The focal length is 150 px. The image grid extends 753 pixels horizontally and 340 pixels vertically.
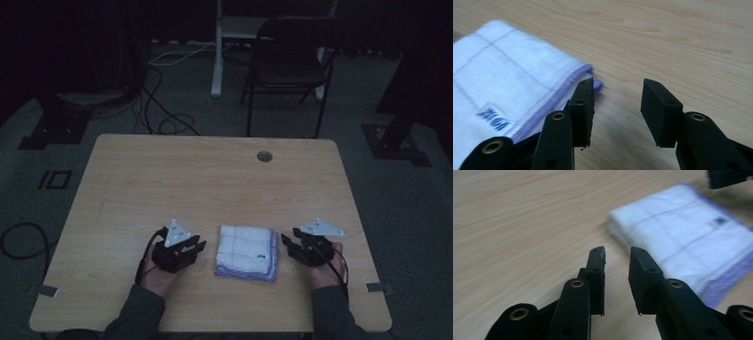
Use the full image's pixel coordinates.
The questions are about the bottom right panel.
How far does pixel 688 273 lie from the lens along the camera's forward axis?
13.7cm

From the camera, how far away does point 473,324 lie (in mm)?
114

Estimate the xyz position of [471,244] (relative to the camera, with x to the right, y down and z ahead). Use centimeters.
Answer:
(-13.5, -1.1, 15.6)

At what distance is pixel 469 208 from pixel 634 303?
0.22m

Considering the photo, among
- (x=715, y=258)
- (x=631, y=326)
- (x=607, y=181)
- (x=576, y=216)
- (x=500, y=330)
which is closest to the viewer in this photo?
(x=500, y=330)

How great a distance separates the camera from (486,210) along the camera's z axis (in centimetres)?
18.7

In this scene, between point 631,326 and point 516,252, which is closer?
point 631,326

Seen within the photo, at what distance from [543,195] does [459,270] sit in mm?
133

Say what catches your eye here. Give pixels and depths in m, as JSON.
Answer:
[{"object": "cloth", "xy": [682, 236], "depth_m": 0.159}]

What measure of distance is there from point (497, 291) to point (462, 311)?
0.03 metres

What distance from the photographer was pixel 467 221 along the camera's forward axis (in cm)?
17.4

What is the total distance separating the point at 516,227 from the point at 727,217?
0.25 meters

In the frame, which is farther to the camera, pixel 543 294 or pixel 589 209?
pixel 589 209

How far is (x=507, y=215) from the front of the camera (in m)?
0.18

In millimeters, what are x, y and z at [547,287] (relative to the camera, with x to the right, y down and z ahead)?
(-49, 28, 136)

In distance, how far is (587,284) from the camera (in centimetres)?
6.9

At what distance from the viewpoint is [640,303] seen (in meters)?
0.08

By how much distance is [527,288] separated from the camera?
13.4cm
